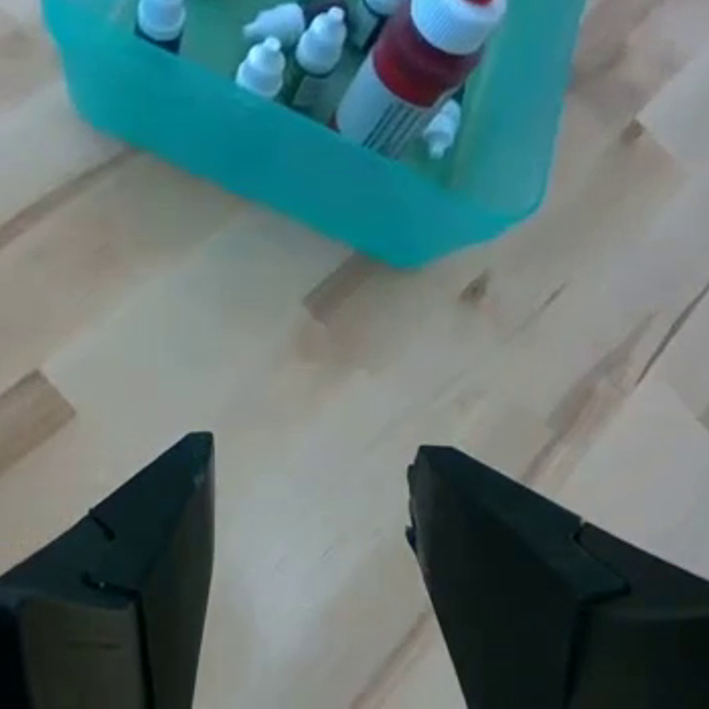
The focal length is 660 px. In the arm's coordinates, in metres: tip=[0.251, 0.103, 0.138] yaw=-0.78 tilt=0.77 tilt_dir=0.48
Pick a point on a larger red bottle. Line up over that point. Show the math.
Larger red bottle: at (424, 57)
Where the gripper would land: (184, 539)
Gap right in the picture: about 0.059 m
Gap up in the picture: about 0.148 m
Picture right, in the arm's axes = (cos(yaw), sin(yaw)) = (cos(-0.78), sin(-0.78)) = (0.711, -0.703)
Picture up, in the arm's axes = (-sin(yaw), cos(yaw)) = (0.703, 0.711)
Move = gap right * picture right + gap up * picture up = 0.059 * (0.711, -0.703) + 0.148 * (0.703, 0.711) = (0.146, 0.064) m
New position = tip + move = (0.251, 0.103) + (0.146, 0.064) = (0.397, 0.167) m
Distance to move = sqrt(0.146^2 + 0.064^2) = 0.159 m
Lined up already (within 0.02 m)? 0.159 >= 0.02, so no
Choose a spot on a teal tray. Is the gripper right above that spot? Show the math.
Teal tray: at (406, 209)
Where the gripper would land: (184, 539)
Gap right in the picture: about 0.065 m
Gap up in the picture: about 0.111 m
Picture right, in the arm's axes = (cos(yaw), sin(yaw)) = (cos(-0.78), sin(-0.78)) = (0.711, -0.703)
Picture up, in the arm's axes = (-sin(yaw), cos(yaw)) = (0.703, 0.711)
Move = gap right * picture right + gap up * picture up = 0.065 * (0.711, -0.703) + 0.111 * (0.703, 0.711) = (0.124, 0.033) m
New position = tip + move = (0.251, 0.103) + (0.124, 0.033) = (0.375, 0.136) m
Distance to move = sqrt(0.124^2 + 0.033^2) = 0.128 m
Lined up (within 0.02 m)? 0.128 >= 0.02, so no
